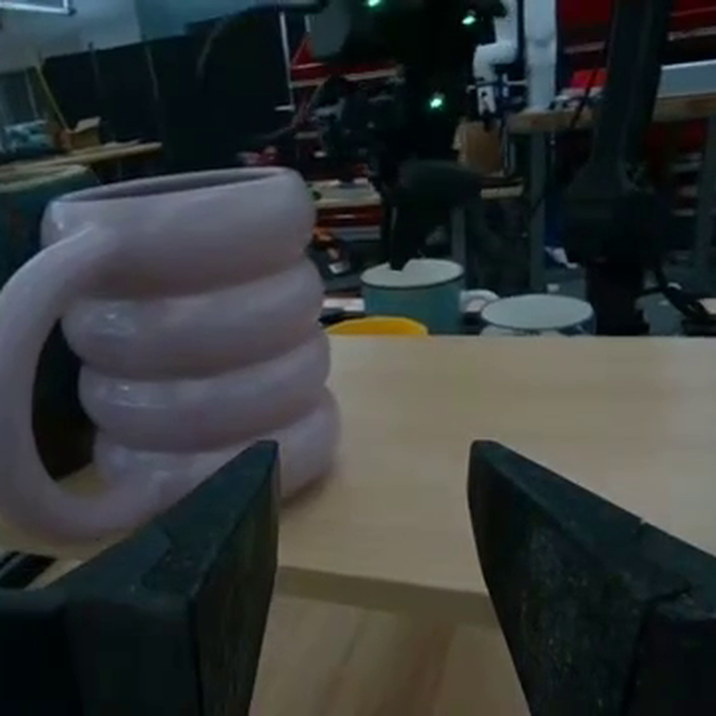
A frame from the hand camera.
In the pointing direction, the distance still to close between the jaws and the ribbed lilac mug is 78mm.
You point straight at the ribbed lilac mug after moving 51mm to the left and 3mm up.
